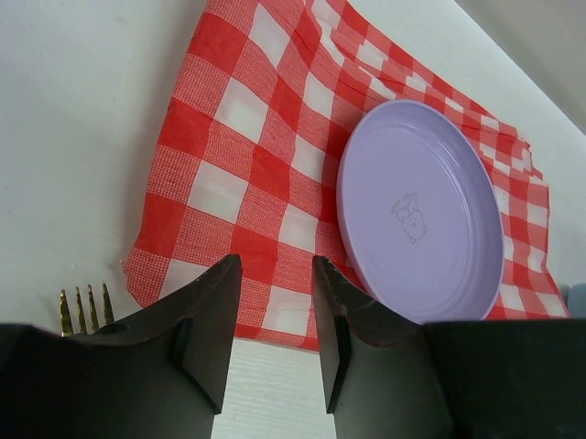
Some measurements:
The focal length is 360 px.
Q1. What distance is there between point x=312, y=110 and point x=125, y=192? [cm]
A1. Approximately 14.5 cm.

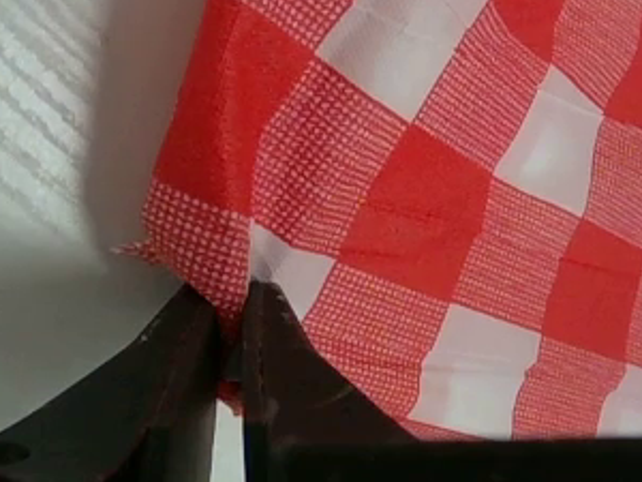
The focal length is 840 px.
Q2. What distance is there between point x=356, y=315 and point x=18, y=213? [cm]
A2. Approximately 6.6 cm.

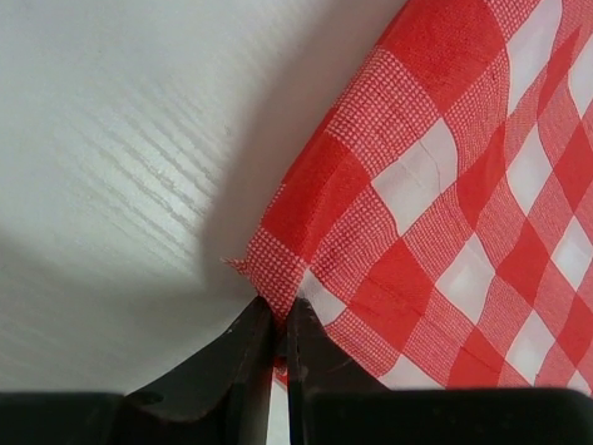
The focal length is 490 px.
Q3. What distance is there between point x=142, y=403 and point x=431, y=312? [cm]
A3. Approximately 13.3 cm.

